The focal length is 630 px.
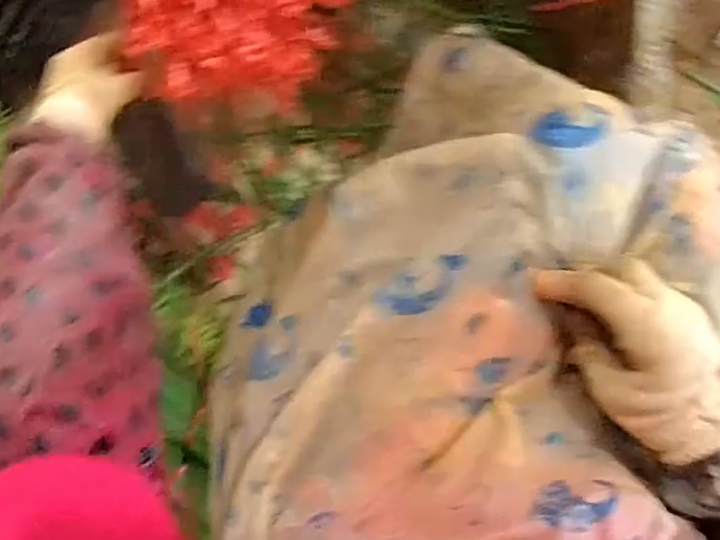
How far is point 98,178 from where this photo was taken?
373mm

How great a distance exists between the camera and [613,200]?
37.3 centimetres

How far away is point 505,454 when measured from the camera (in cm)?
34.5

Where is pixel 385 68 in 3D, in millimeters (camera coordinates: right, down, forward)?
(32, -259, 787)

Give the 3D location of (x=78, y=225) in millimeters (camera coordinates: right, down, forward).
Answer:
(-169, -21, 352)

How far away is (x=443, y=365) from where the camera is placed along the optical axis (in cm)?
38.6

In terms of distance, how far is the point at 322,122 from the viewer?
85.7 centimetres

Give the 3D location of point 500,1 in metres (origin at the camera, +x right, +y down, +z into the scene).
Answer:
(0.186, -0.354, 0.771)

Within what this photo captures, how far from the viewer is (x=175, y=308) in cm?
81.2

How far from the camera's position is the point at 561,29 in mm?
742

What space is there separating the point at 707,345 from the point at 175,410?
2.104 feet

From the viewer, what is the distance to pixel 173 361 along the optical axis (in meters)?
0.83

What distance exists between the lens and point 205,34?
0.41m
